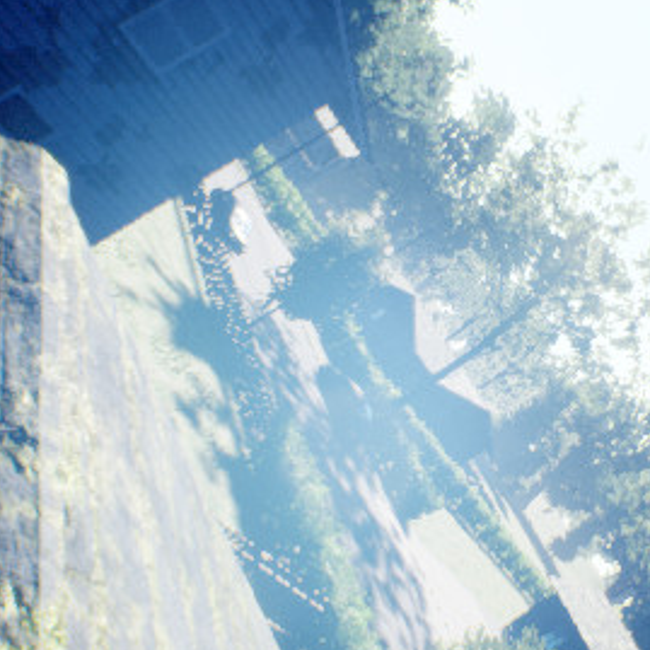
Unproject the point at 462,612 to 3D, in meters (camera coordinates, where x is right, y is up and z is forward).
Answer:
(7.56, -15.47, 40.74)

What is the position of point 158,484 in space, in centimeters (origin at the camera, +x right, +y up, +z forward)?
(-49, -50, 261)

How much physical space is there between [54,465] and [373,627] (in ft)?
87.5

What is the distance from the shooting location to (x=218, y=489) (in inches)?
865

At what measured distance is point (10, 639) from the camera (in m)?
1.26

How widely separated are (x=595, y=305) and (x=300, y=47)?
32089mm

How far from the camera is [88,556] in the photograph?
163cm

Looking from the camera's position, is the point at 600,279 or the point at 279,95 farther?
the point at 600,279

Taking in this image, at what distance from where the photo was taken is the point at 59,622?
1325 mm

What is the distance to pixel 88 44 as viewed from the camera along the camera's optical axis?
14521 millimetres

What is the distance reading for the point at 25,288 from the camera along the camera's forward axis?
200 centimetres

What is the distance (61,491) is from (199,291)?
1236 inches

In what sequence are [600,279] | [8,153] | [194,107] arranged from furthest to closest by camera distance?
[600,279] > [194,107] > [8,153]

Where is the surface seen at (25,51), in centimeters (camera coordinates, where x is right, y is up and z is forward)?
(-472, 452, 1441)

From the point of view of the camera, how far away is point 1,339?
5.98 feet

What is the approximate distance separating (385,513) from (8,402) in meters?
37.9

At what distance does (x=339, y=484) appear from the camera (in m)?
33.8

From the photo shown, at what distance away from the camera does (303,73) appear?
50.9ft

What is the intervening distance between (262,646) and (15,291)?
2477 mm

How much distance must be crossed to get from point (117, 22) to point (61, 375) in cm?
1389

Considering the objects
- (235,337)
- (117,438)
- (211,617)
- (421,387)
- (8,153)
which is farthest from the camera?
(421,387)

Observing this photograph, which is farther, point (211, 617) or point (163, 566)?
point (211, 617)

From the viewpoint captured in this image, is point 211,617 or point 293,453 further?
point 293,453
